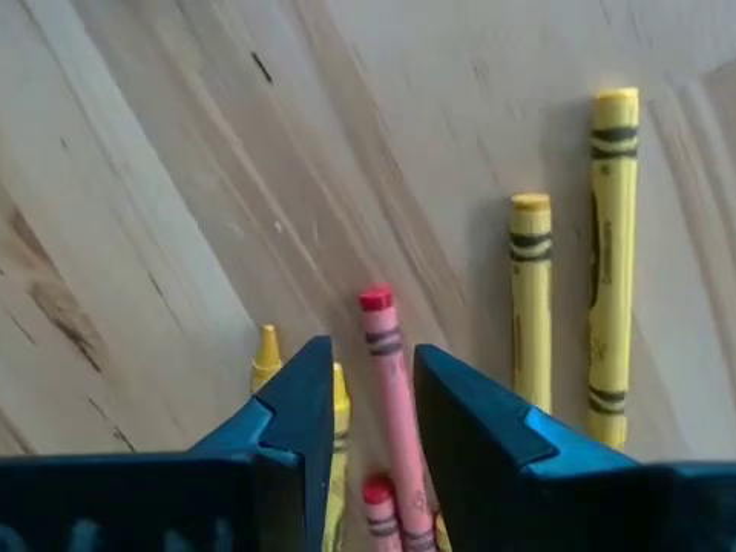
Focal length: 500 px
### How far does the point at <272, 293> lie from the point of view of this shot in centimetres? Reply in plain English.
Around 13.1 centimeters.

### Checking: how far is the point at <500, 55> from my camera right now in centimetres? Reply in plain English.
11.1 centimeters, roughly.

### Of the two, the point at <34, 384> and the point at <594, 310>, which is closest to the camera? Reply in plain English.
It's the point at <594, 310>.

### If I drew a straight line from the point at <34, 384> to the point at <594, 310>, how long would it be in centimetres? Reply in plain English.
Just about 16.0 centimeters.

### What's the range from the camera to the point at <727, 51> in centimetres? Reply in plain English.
It's 10.8 centimeters away.

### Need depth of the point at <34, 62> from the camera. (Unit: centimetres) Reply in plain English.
It's about 11.9 centimeters away.

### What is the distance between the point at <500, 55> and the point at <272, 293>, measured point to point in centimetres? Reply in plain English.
About 7.9 centimeters.

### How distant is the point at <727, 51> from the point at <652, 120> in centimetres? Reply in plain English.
That's roughly 1.9 centimeters.

